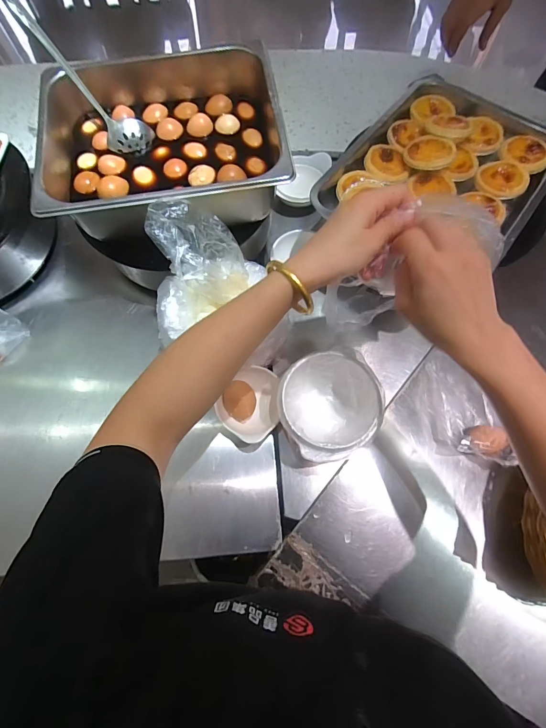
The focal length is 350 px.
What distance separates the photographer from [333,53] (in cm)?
79.4

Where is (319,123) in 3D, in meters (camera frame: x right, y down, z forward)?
(0.094, -0.493, 0.713)

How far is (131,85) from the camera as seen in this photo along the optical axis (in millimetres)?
539

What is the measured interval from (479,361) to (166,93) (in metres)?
0.596

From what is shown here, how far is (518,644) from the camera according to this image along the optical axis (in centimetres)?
44.1

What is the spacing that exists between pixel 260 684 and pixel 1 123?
101.1 centimetres

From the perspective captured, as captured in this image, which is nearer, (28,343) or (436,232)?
(436,232)

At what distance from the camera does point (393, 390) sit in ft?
1.786

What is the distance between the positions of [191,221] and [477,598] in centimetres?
61.1

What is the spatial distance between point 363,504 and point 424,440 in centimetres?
13.3

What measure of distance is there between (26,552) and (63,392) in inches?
15.30

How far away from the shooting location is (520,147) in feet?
1.706

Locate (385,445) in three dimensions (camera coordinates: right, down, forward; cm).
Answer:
(16.6, 12.0, 51.7)

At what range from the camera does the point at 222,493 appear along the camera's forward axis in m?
0.501

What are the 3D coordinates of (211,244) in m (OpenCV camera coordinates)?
(-0.082, -0.159, 0.462)

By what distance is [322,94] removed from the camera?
74.3 cm

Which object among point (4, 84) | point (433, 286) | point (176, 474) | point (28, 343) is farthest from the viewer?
point (4, 84)

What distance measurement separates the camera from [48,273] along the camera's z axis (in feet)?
2.030

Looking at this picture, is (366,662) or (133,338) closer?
(366,662)

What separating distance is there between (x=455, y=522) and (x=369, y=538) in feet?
0.409

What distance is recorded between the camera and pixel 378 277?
0.360 m

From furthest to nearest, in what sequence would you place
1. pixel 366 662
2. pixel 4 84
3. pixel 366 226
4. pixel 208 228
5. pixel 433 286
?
1. pixel 4 84
2. pixel 208 228
3. pixel 366 226
4. pixel 433 286
5. pixel 366 662

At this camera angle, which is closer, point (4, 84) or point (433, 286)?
point (433, 286)
